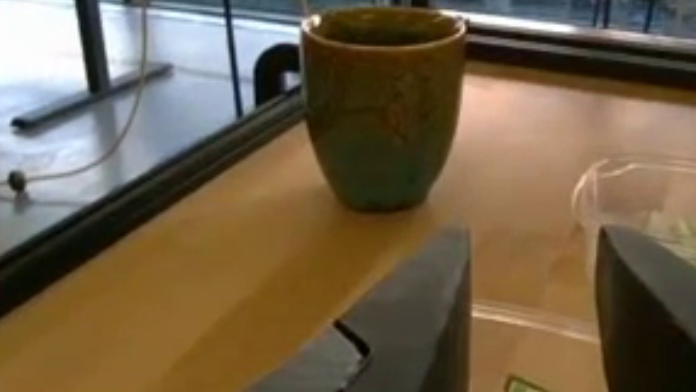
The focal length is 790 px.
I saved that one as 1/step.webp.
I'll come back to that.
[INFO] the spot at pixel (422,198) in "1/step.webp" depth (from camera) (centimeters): 51
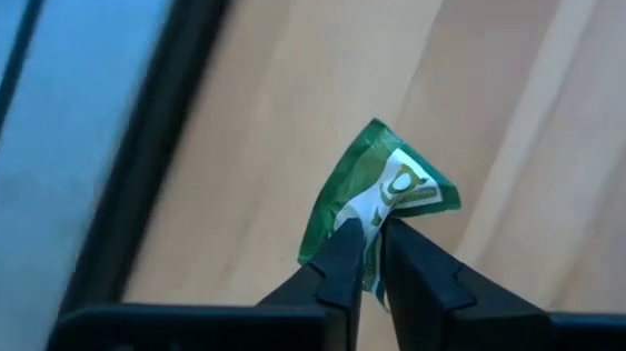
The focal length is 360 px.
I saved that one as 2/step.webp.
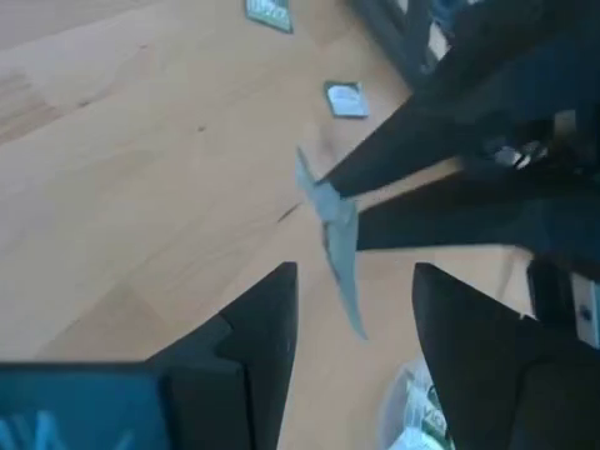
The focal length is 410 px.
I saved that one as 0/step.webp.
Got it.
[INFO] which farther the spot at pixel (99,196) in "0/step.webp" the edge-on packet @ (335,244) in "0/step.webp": spot at pixel (99,196) in "0/step.webp"
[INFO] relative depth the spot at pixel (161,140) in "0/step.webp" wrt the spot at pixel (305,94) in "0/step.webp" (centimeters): -10
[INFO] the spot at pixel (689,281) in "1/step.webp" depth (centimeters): 8
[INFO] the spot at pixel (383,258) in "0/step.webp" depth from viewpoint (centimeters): 37
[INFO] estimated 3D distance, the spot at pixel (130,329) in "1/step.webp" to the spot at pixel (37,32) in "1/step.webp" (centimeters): 404
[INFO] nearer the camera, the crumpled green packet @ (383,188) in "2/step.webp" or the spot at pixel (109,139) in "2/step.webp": crumpled green packet @ (383,188) in "2/step.webp"
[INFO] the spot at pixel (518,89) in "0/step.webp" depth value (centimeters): 10
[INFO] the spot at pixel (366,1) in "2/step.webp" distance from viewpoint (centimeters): 17
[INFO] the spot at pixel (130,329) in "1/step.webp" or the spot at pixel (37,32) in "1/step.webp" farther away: spot at pixel (37,32) in "1/step.webp"
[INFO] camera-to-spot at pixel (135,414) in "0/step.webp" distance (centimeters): 4
